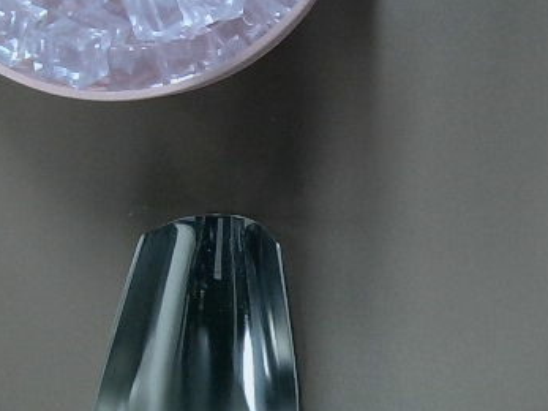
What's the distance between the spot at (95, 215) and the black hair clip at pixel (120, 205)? I can't see the black hair clip here.
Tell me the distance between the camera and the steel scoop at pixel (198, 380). The steel scoop at pixel (198, 380) sits about 355 mm away.
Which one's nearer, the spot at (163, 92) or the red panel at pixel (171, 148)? I can't tell, because I don't see any red panel.
